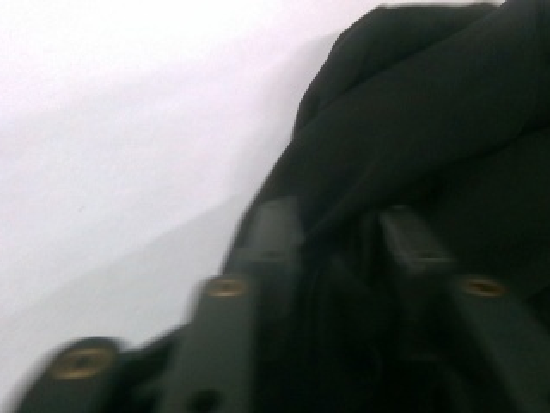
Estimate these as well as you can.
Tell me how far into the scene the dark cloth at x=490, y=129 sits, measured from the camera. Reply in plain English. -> It's about 13.9cm away.
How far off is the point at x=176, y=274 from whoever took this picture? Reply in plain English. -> Its depth is about 10.6cm.
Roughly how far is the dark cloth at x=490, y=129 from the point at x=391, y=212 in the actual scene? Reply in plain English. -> I get 7.2cm.
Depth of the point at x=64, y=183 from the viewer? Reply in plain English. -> 11.2cm.
